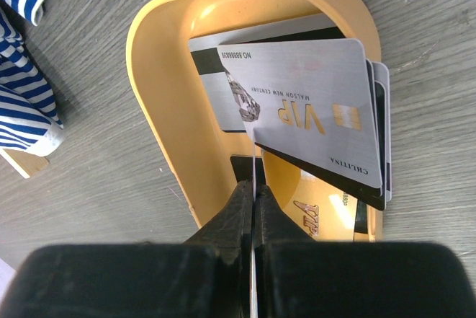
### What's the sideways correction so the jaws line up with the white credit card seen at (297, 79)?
right 17mm

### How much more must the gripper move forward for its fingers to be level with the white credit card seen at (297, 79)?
approximately 14mm

